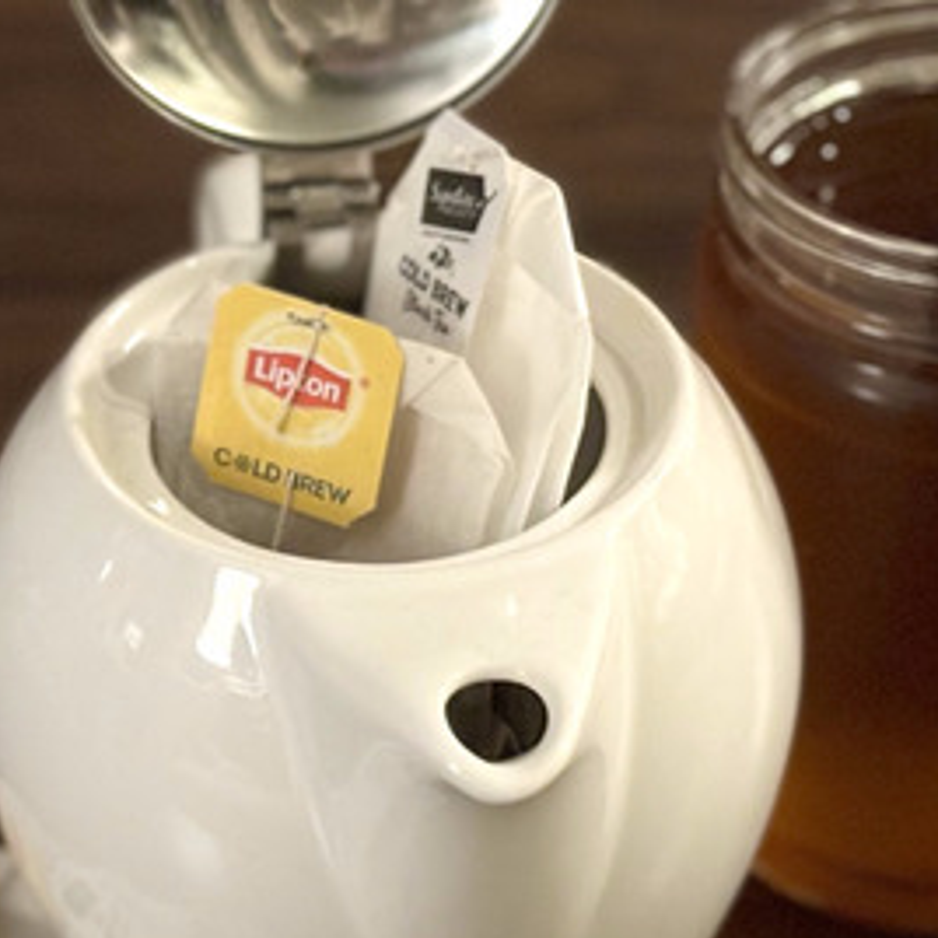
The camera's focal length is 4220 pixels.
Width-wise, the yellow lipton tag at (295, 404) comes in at 3.0 cm.
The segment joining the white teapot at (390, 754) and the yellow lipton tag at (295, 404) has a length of 5.9 cm.
